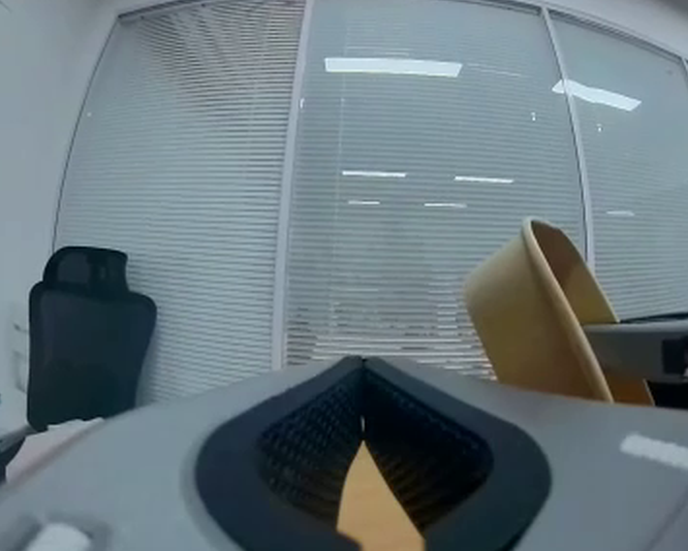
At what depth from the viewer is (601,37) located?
0.85 meters

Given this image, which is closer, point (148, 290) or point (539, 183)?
point (539, 183)

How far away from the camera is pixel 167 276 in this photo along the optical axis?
1012 millimetres

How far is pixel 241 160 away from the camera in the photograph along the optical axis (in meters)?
0.98

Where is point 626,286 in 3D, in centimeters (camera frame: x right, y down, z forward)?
(113.5, 9.9, 90.5)

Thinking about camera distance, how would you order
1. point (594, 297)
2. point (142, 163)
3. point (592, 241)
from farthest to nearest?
point (142, 163)
point (592, 241)
point (594, 297)

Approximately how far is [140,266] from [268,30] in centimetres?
110.4

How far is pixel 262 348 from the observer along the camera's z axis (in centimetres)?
100.1

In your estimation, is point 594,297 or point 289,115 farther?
point 289,115

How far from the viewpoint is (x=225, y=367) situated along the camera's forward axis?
1.01 metres

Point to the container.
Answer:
[551,307]

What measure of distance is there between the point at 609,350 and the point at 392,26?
1.33 m

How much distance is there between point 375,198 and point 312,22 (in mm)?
828

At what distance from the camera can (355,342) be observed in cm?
98.5

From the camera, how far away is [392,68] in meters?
0.93

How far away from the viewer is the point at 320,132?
0.96 metres

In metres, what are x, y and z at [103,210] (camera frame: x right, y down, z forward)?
(-1.009, -0.226, 1.021)

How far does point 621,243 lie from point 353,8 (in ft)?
4.96
